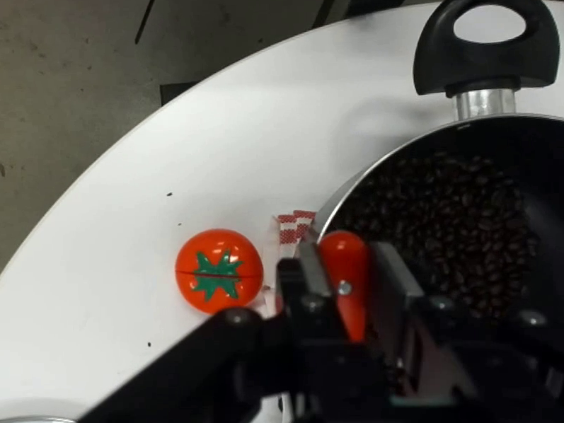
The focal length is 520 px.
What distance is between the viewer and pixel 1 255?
106.4 cm

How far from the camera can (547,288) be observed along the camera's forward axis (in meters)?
0.397

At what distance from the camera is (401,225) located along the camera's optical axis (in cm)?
37.4

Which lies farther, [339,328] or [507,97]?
[507,97]

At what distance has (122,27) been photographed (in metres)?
1.099

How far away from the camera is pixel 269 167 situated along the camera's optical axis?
1.252 feet

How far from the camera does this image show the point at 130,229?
0.365m

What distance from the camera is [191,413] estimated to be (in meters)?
0.090

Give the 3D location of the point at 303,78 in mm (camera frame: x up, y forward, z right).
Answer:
(98, 384, 15)

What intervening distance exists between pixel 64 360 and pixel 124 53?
2.903 feet

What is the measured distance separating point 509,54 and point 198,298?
0.768 ft

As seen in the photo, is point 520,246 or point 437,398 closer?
point 437,398

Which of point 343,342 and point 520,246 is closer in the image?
point 343,342

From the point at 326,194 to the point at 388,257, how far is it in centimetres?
23.2

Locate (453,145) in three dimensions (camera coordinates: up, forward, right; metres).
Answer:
(0.043, 0.349, 0.112)

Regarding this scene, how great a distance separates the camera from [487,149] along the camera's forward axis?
354mm

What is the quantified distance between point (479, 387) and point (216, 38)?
44.32 inches

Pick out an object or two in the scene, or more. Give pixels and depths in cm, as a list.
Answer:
- red-checked packet (294, 227): 37.8 cm
- plastic tomato (219, 271): 34.0 cm
